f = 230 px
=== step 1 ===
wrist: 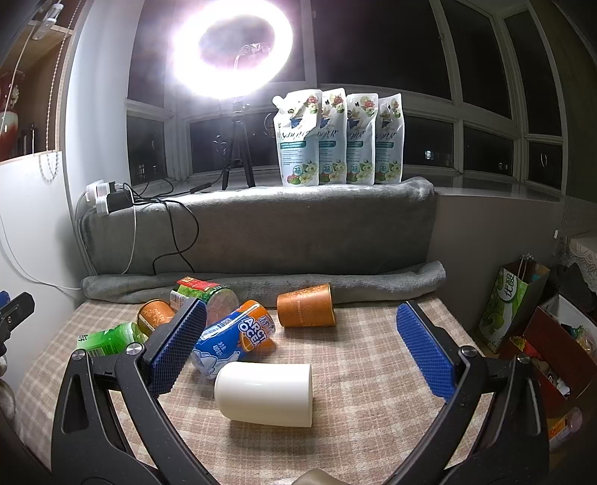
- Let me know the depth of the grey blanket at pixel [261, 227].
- 40.7 centimetres
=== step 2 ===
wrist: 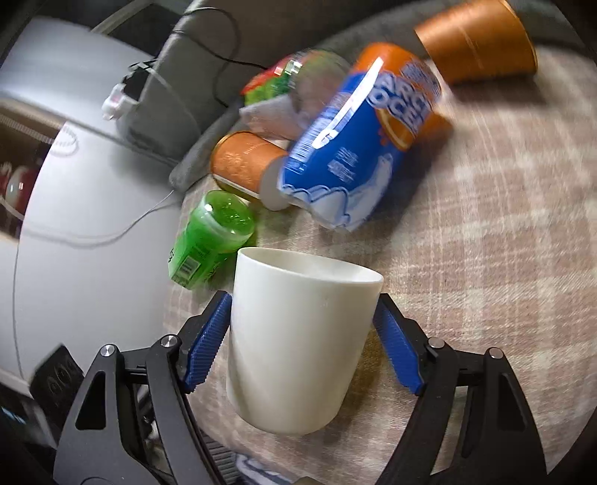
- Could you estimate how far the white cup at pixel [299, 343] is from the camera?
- 8.3 centimetres
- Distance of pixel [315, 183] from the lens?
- 12.0 centimetres
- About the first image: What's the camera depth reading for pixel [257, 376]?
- 19.2 centimetres
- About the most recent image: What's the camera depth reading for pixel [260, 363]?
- 8.7 centimetres
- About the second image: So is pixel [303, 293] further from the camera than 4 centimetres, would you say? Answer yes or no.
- yes
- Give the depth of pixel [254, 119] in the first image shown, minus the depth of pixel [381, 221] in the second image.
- 90.5 centimetres
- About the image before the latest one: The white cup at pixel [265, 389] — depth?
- 18.0 centimetres
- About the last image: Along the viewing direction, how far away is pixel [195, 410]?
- 23.8 centimetres
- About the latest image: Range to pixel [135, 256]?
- 42.6 centimetres
